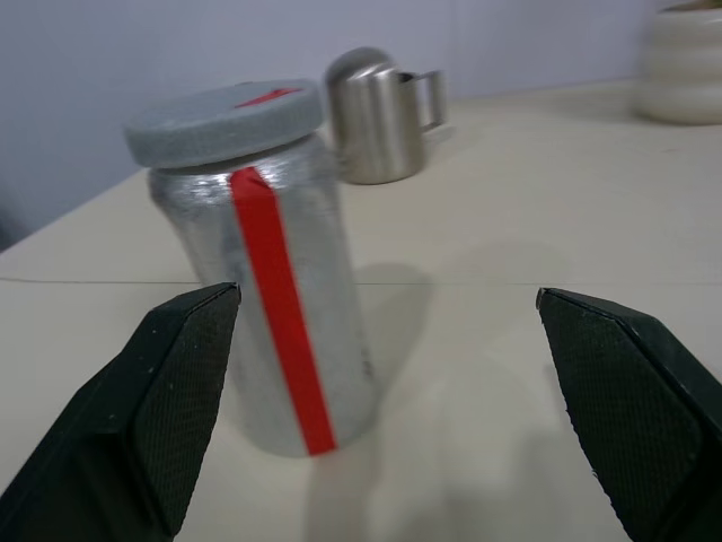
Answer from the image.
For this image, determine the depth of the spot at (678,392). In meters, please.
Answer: Close to 0.062 meters.
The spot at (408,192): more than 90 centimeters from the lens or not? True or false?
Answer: False.
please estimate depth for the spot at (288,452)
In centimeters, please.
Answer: I'd estimate 16.2 centimeters.
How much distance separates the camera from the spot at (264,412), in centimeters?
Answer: Its depth is about 15.8 centimeters.
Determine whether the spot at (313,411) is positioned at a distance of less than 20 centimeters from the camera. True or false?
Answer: True.
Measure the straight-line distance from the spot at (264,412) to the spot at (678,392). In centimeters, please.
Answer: The distance is about 12.8 centimeters.
